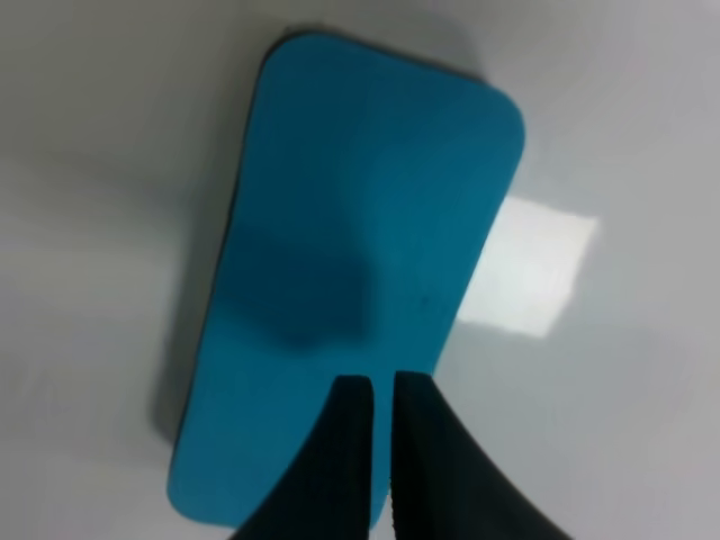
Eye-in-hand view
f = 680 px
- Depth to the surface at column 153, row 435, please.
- 16.6 centimeters.
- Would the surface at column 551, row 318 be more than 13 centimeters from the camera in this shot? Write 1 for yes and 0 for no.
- 1
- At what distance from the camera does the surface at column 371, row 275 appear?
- 13.0 centimeters.
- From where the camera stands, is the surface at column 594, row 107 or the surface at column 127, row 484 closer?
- The surface at column 594, row 107.
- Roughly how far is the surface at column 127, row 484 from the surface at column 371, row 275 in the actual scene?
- 9.1 centimeters.
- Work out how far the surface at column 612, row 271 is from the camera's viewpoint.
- 16.4 centimeters.
